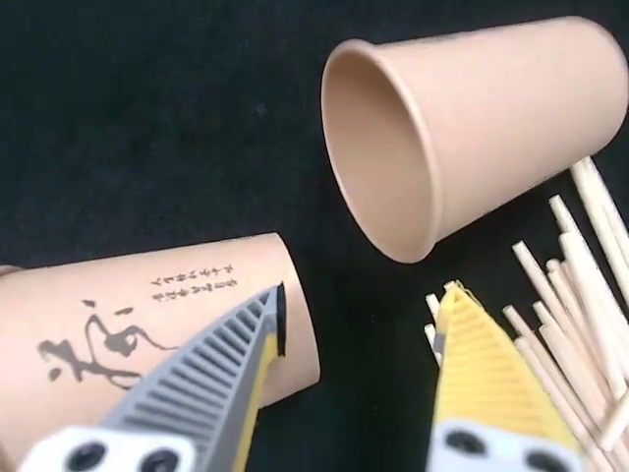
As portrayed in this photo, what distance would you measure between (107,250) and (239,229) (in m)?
0.051

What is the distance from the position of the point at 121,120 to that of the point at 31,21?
0.054 metres

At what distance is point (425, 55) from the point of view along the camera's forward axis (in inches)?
4.63

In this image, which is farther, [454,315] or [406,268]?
[406,268]

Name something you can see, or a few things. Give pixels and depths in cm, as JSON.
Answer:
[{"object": "plain cup", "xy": [472, 128], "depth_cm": 11.6}, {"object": "printed cup", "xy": [148, 315], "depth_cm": 11.2}]

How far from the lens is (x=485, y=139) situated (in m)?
0.118

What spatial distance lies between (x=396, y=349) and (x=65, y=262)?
135 mm

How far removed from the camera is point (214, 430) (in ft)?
0.254

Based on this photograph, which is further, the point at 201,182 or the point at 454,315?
the point at 201,182

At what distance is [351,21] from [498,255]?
0.388ft

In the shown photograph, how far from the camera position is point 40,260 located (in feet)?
0.566

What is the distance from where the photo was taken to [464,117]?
0.115 meters

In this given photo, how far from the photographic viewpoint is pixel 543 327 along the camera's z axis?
0.607 feet

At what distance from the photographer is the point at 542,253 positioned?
0.630ft

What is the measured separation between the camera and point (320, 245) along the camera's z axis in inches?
7.22

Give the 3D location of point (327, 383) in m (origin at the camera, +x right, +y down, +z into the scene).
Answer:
(0.010, 0.061, 0.179)

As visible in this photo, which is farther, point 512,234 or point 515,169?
point 512,234

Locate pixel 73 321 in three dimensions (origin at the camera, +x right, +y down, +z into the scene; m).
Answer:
(-0.055, 0.022, 0.107)
